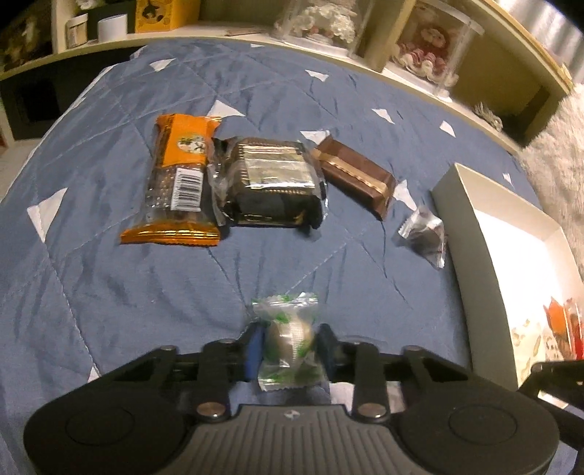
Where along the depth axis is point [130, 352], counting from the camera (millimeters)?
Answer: 125mm
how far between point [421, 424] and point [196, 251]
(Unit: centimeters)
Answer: 15.3cm
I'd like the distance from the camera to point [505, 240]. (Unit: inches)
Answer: 11.3in
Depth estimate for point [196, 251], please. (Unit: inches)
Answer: 6.5in
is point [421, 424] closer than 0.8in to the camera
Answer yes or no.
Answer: no
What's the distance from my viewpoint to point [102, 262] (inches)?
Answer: 5.4in
